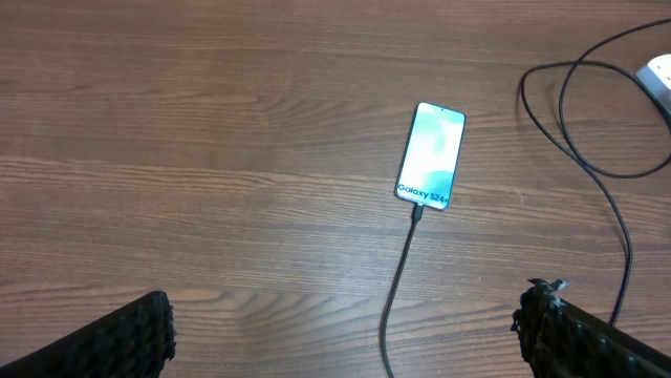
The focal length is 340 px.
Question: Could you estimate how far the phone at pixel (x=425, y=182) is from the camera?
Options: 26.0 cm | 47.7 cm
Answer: 47.7 cm

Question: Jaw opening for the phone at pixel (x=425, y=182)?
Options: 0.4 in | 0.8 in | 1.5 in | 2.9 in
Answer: 2.9 in

